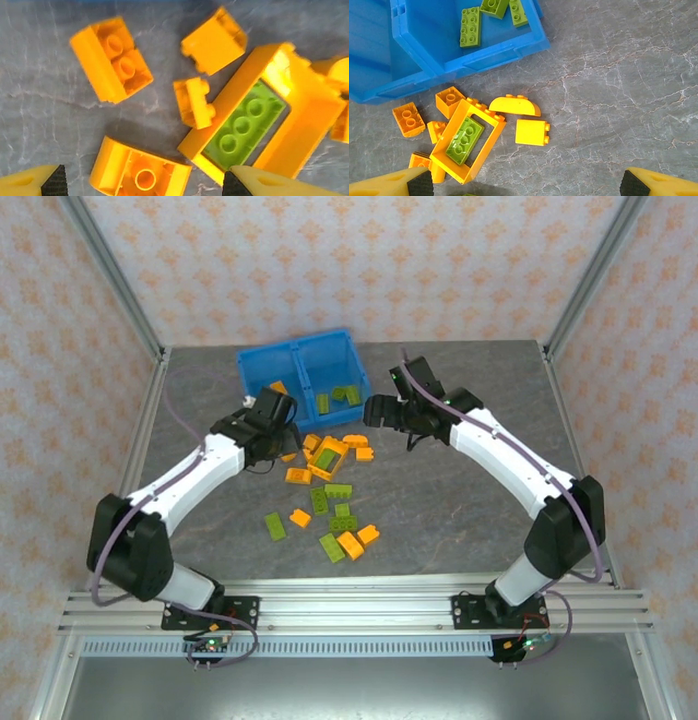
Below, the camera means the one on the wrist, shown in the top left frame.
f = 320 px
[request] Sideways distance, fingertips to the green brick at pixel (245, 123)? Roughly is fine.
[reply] Right by 7 cm
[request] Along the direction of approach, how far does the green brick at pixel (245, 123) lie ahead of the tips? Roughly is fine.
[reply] Around 12 cm
